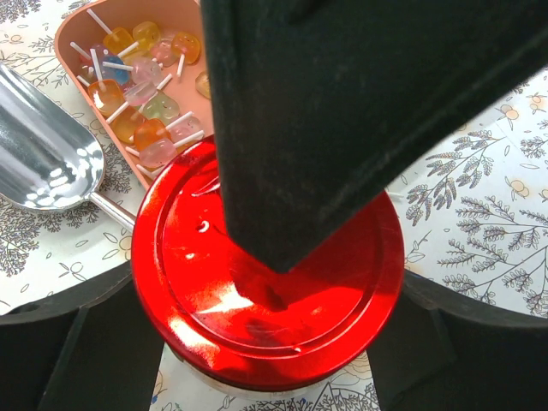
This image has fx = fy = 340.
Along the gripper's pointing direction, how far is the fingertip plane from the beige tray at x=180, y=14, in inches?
7.4

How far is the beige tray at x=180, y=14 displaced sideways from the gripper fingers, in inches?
2.6 to the left

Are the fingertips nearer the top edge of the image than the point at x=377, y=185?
no

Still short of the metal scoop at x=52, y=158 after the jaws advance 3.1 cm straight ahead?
yes

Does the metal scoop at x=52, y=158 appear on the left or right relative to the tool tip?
left

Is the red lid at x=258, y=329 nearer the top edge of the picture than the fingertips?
no

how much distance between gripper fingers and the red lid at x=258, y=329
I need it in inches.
3.2

